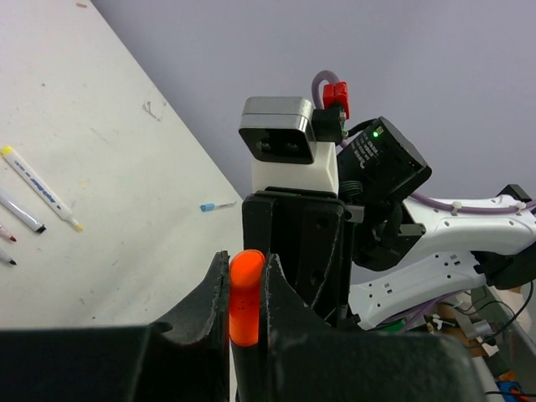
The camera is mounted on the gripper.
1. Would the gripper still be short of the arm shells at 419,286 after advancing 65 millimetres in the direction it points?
Yes.
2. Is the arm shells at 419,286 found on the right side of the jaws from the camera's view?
Yes.
